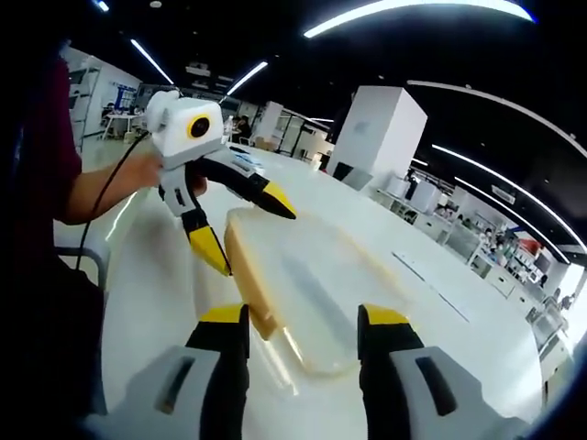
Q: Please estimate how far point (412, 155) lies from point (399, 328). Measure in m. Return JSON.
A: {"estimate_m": 3.802}
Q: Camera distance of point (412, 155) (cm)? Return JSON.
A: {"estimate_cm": 306.6}
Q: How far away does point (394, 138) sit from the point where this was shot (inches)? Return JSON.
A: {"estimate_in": 106.7}
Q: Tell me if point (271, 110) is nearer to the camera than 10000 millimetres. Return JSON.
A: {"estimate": true}
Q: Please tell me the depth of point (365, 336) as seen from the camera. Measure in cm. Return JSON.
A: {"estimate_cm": 7.5}
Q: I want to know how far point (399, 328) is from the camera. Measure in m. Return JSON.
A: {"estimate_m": 0.075}
